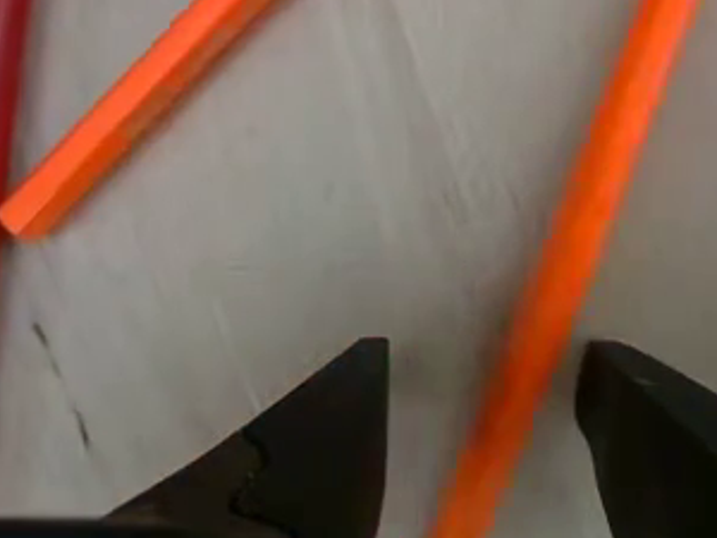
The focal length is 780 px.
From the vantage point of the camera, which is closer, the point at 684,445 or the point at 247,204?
the point at 684,445

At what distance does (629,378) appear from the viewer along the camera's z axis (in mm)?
84

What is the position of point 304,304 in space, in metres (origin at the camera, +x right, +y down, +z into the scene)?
(-0.007, 0.004, 0.098)

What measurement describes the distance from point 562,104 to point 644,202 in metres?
0.015

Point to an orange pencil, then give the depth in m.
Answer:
[598, 206], 0.088 m

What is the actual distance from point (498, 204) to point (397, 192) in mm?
12

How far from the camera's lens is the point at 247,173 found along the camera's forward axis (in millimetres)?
97

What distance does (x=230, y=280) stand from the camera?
100 millimetres

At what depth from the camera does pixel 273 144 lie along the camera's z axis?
0.096 m

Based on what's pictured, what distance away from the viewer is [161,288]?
10.1 cm

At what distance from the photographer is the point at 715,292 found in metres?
0.090

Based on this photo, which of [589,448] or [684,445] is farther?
[589,448]

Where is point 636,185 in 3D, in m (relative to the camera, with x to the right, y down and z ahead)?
(0.033, -0.010, 0.089)

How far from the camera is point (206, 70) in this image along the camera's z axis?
0.096 metres

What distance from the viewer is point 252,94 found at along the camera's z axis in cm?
9.6

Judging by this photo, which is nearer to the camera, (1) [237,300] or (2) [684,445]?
(2) [684,445]

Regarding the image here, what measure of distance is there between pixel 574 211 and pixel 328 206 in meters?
0.030
